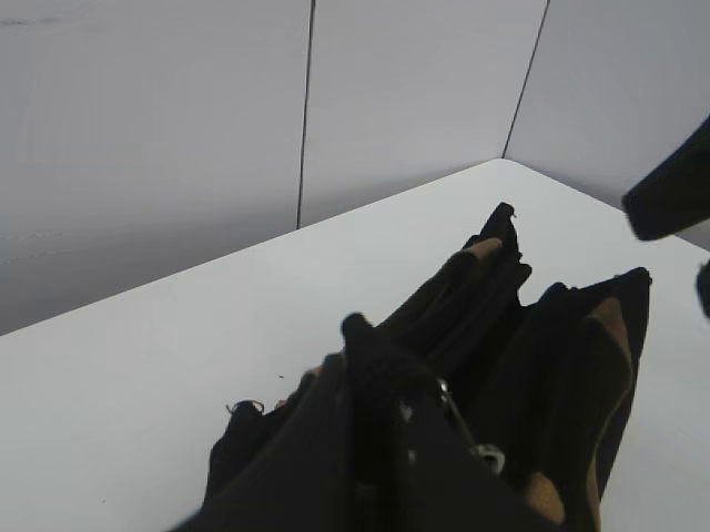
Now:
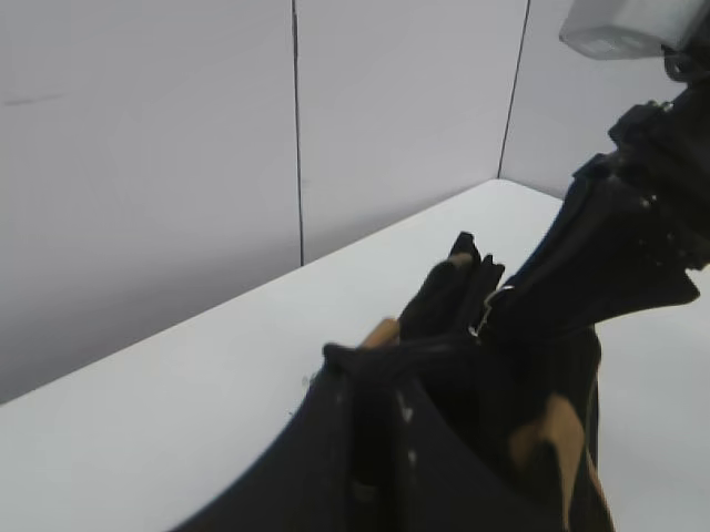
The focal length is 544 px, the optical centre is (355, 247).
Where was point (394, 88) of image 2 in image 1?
[412, 46]
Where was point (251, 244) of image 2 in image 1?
[245, 201]
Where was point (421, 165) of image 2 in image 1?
[429, 135]
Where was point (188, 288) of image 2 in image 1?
[173, 242]
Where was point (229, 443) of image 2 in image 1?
[210, 412]
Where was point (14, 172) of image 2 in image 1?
out of view
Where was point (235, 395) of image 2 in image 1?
[220, 360]
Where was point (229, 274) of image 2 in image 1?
[218, 231]
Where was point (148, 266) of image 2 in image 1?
[132, 214]
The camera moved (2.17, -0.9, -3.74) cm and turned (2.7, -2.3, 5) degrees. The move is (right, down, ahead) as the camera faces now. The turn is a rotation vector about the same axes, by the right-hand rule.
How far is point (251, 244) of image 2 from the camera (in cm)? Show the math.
Match in image 1: (245, 201)
Lens distortion: small
Without the rotation = (245, 201) rotated by (-2.7, 2.3, -5) degrees = (265, 236)
Disparity in x = 265 - 251 = 14 px
Pixels from centre = 265 - 355 = -90 px
Depth = (focal length * move right - pixels from centre * move ahead) / disparity = (544 * 2.17 - (-90) * (-3.74)) / 14 = (1180.48 - 336.6) / 14 = 843.88 / 14 = 60.3 cm
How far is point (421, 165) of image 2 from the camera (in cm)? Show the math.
Match in image 1: (429, 135)
Lens distortion: small
Without the rotation = (429, 135) rotated by (-2.7, 2.3, -5) degrees = (442, 154)
Disparity in x = 442 - 421 = 21 px
Pixels from centre = 442 - 355 = 87 px
Depth = (focal length * move right - pixels from centre * move ahead) / disparity = (544 * 2.17 - 87 * (-3.74)) / 21 = (1180.48 - (-325.38)) / 21 = 1505.86 / 21 = 71.7 cm
